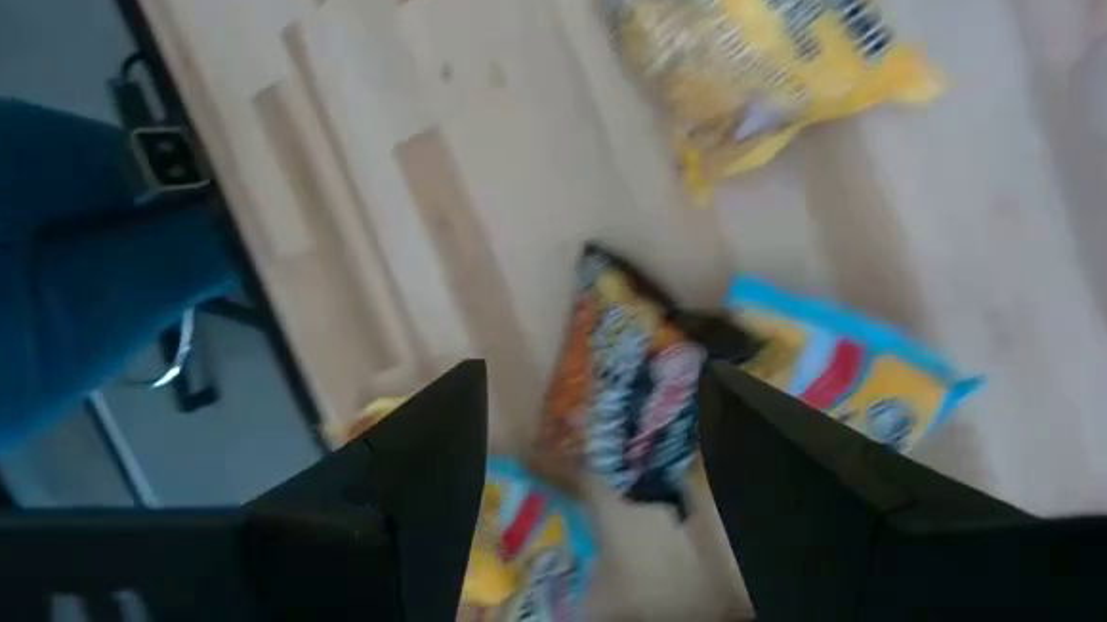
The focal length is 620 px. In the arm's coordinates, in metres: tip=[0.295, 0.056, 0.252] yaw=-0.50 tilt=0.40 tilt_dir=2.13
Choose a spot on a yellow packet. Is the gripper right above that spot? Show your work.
Yellow packet: at (752, 33)
Going straight down, the gripper lands at: (716, 245)
Offset right in the picture ≈ 0.014 m
Offset up in the picture ≈ 0.106 m
Picture right, in the arm's axes = (cos(yaw), sin(yaw)) = (cos(-0.50), sin(-0.50)) = (0.878, -0.479)
Picture up, in the arm's axes = (-sin(yaw), cos(yaw)) = (0.479, 0.878)
Move = offset right × picture right + offset up × picture up = 0.014 × (0.878, -0.479) + 0.106 × (0.479, 0.878) = (0.063, 0.086) m
New position = tip + move = (0.295, 0.056) + (0.063, 0.086) = (0.358, 0.142) m
Length of the move = √(0.063² + 0.086²) = 0.107 m
Lined up (within 0.02 m)? 0.107 ≥ 0.02, so no
